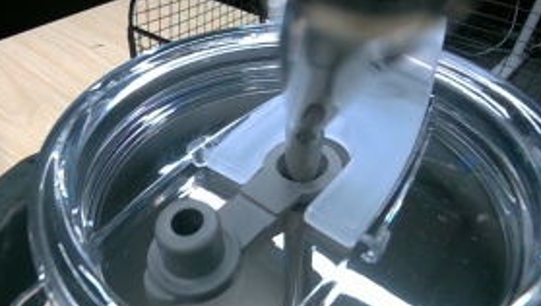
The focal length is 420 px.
depth to the spot at pixel x=125, y=37 (centimeters) = 55.2
farthest of the spot at pixel x=49, y=37 and the spot at pixel x=6, y=155 = spot at pixel x=49, y=37
closer to viewer the spot at pixel x=31, y=51 vs the spot at pixel x=159, y=0 = spot at pixel x=31, y=51
depth to the spot at pixel x=159, y=4 (centimeters) = 64.7
